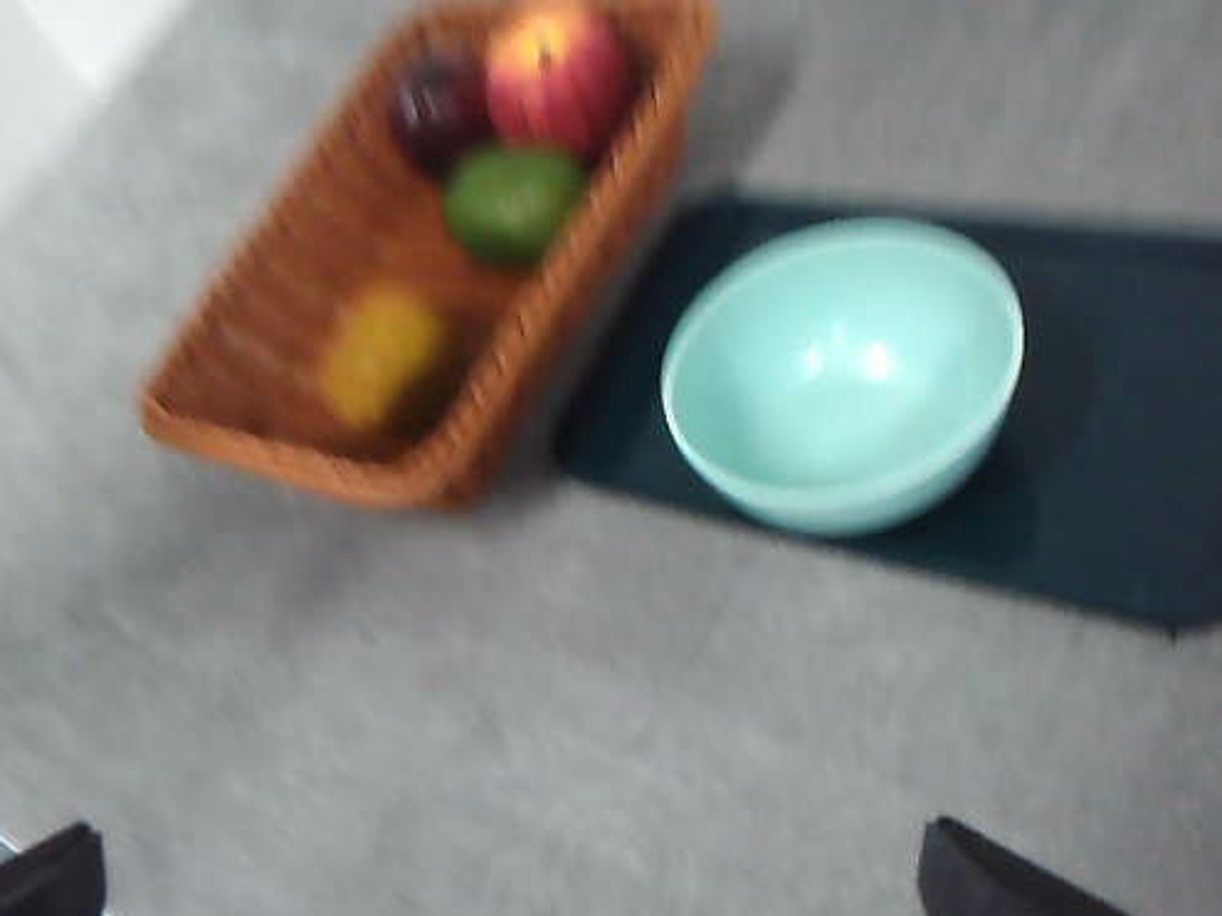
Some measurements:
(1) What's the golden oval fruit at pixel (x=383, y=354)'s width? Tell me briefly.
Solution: The golden oval fruit at pixel (x=383, y=354): about 0.063 m.
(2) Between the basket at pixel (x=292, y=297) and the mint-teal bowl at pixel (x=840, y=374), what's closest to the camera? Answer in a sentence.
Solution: Pretty sure it's the mint-teal bowl.
